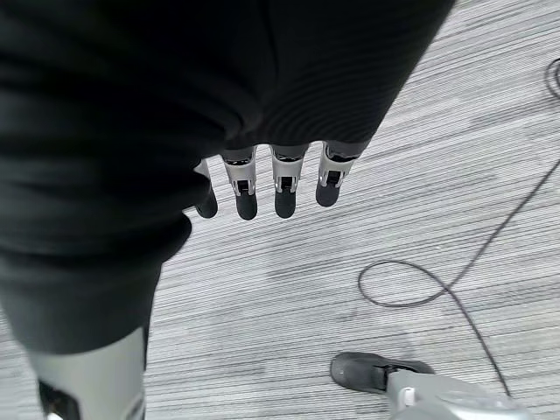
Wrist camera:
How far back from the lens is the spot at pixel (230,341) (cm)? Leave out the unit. 69.2
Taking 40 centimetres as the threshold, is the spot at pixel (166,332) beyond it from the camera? yes
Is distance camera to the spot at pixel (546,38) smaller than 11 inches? no
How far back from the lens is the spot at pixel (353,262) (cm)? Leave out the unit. 60.9
